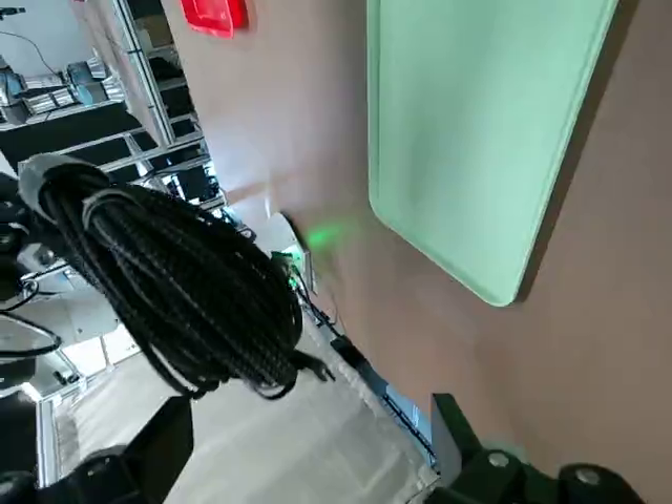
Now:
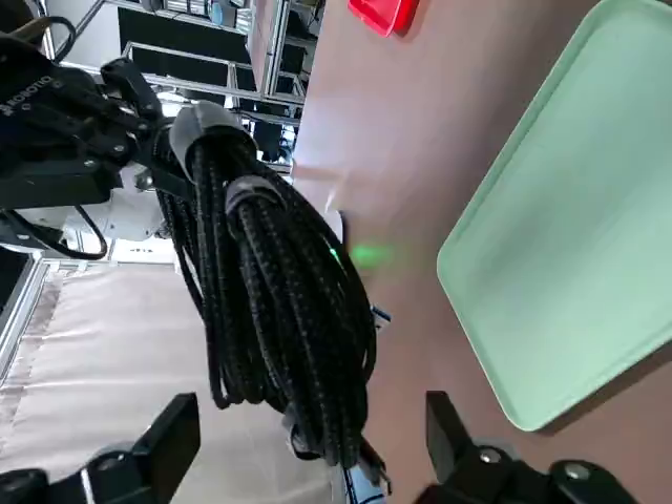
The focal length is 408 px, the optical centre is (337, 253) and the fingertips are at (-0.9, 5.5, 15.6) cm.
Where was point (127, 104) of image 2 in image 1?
[3, 203]
